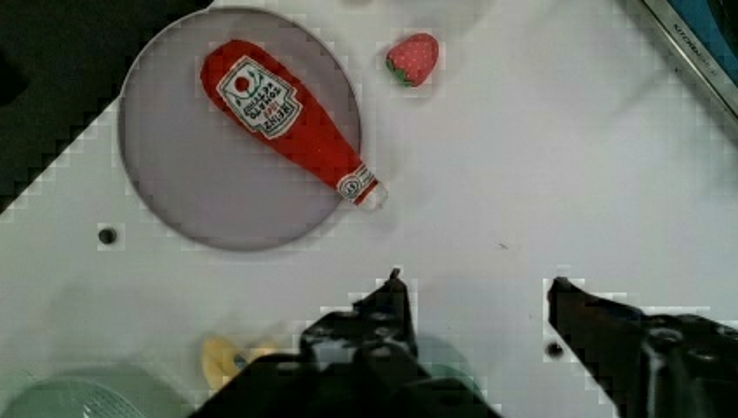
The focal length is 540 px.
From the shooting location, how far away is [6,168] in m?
1.177

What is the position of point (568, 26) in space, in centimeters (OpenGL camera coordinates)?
(20.1, 18.5, -56.7)

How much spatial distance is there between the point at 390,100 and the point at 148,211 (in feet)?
0.886

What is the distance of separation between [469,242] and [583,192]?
132mm

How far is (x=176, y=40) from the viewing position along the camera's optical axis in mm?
491

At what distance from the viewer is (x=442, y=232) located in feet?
1.833

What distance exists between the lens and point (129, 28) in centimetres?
118.1

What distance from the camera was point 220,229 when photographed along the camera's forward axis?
0.543 meters

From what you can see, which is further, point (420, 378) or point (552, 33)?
point (552, 33)

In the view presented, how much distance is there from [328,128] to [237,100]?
86 mm

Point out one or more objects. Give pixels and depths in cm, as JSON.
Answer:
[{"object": "ketchup", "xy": [288, 112], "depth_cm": 49.4}]

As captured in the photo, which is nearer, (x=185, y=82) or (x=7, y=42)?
(x=185, y=82)

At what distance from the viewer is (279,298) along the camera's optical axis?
1.816 feet

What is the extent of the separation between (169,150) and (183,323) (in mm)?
174

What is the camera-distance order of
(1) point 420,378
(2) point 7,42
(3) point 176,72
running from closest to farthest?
1. (1) point 420,378
2. (3) point 176,72
3. (2) point 7,42

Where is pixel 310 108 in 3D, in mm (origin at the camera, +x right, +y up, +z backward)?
(-62, 88, -499)

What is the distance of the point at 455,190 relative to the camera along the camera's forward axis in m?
0.560

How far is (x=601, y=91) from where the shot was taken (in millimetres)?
569
